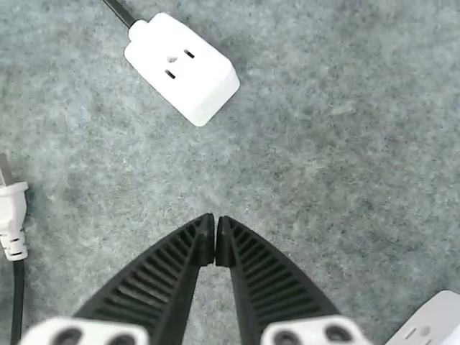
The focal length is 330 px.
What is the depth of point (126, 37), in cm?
17.3
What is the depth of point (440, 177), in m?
0.167
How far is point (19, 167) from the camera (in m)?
0.174
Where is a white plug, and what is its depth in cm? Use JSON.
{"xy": [195, 78], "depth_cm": 14.3}
